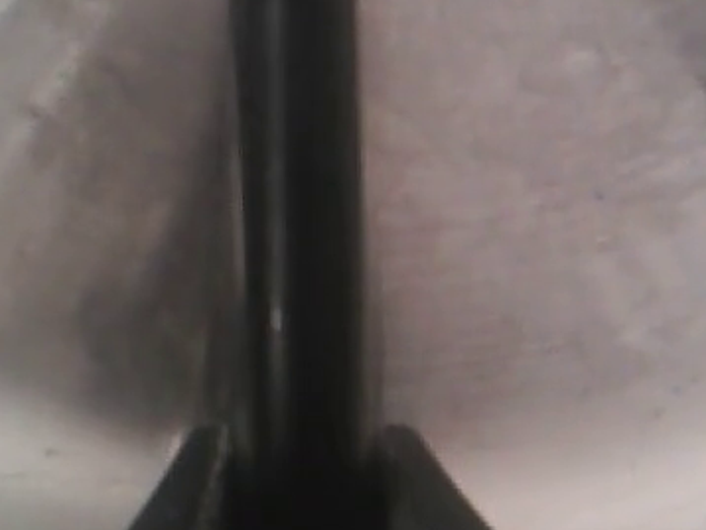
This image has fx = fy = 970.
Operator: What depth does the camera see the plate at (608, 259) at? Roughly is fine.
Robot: 13 cm
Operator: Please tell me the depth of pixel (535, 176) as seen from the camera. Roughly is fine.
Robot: 13 cm
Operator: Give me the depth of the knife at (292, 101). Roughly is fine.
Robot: 12 cm
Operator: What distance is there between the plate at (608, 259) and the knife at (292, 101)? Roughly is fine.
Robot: 5 cm
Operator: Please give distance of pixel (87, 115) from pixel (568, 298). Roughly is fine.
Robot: 7 cm
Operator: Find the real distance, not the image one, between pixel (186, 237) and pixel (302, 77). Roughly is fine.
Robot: 3 cm
